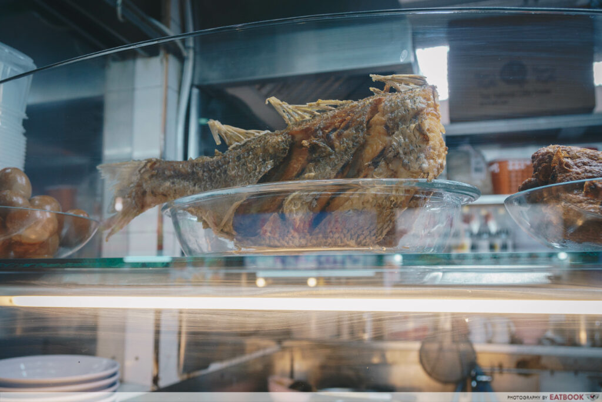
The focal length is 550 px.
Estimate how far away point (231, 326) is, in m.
0.477
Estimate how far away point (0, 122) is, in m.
0.575
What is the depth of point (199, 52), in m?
0.576
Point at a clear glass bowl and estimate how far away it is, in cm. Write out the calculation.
Position in the image: (322, 215)
Edge pixels: (175, 222), (478, 196)
Size in pixels = √((478 - 175)² + (222 - 196)²) = 304 px
Actual size ≈ 24.0 cm
Distance from the camera = focal length · actual size / size in pixels = 550 · 24.0 / 304 = 43.4 cm
